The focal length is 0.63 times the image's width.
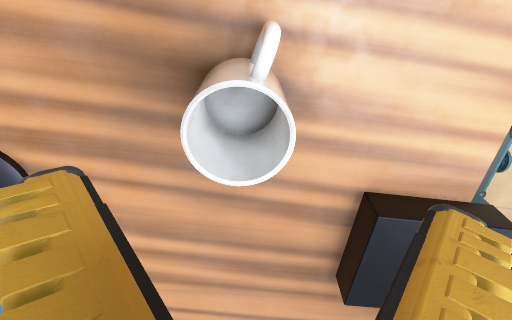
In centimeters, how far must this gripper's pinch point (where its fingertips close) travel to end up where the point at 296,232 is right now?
27.6

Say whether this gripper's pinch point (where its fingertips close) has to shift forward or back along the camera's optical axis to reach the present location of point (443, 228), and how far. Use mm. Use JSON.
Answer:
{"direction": "back", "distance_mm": 18}

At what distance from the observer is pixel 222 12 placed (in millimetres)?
269

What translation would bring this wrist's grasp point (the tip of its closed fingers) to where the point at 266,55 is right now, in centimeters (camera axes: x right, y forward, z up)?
(0.6, 9.4, 8.9)

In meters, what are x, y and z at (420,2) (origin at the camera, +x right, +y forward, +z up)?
(0.135, 0.267, 0.130)

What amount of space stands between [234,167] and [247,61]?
0.291ft

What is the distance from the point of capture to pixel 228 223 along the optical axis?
1.223 feet

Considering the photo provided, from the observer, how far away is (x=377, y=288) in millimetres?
362

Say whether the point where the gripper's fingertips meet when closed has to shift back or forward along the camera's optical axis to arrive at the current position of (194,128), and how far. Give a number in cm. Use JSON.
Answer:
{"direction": "forward", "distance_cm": 13.6}

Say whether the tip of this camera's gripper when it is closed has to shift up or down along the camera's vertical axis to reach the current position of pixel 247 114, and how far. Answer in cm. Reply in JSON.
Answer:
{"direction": "up", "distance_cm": 6.5}

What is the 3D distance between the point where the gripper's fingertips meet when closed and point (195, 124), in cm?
15.7

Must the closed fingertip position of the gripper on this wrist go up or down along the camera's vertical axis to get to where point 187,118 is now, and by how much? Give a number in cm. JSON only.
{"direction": "up", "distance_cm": 5.0}

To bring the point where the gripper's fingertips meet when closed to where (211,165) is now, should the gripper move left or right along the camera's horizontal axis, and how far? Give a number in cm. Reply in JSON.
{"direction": "left", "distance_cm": 3.5}

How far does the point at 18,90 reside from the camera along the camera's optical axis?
0.975ft

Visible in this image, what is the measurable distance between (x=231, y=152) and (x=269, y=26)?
0.109 meters

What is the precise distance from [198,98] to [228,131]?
0.103 metres

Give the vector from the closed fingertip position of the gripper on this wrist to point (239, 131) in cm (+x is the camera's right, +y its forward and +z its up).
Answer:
(-1.7, 19.6, 4.9)

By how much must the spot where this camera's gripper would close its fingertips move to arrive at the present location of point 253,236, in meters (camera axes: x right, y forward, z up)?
(-0.004, 0.266, -0.068)

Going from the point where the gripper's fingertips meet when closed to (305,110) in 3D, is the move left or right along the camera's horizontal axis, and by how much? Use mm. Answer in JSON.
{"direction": "right", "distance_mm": 46}

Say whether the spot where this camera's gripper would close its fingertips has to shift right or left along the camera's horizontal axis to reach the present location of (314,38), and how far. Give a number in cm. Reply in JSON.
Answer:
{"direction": "right", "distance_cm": 4.9}
